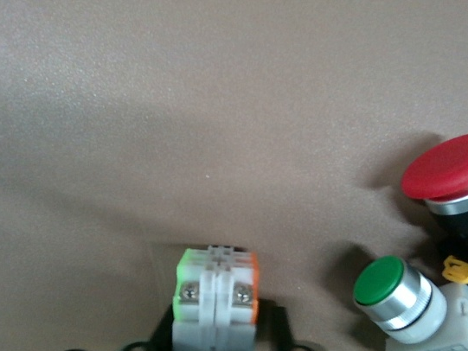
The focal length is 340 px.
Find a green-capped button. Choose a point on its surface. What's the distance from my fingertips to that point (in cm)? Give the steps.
Where the fingertips would meet: at (227, 337), depth ≈ 16.4 cm
Green-capped button: at (379, 278), depth ≈ 13.3 cm
Ahead = object depth − fingertip depth = 13.3 − 16.4 = -3.1 cm
Right of the fingertips ≈ 6.2 cm
Down from the fingertips ≈ -3.5 cm
Total distance = √(ahead² + right² + down²) = √((-3.1)² + 6.2² + (-3.5)²) = 7.8 cm
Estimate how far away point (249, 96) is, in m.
0.141
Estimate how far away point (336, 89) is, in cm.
14.2
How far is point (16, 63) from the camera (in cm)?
13.4
